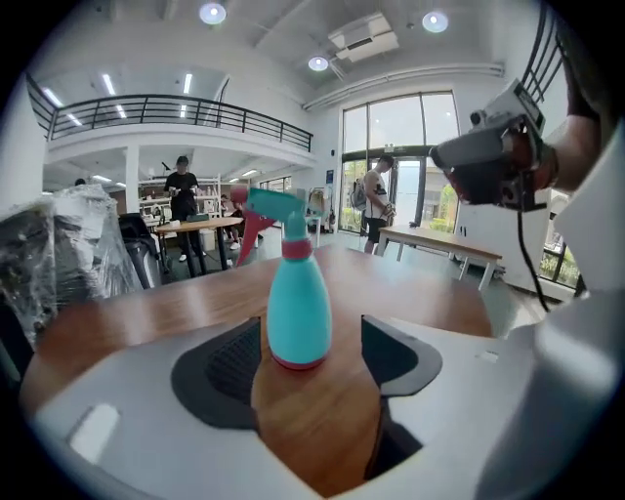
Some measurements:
Q: Looking at this photo, what's the depth of point 263,270, in m? Roughly is fine. Just the number.
A: 0.4
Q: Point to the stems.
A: Not found
Q: Give the pixel coordinates of a bottle.
A: 296,303
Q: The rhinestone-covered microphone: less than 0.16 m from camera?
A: Rhinestone-covered microphone not visible
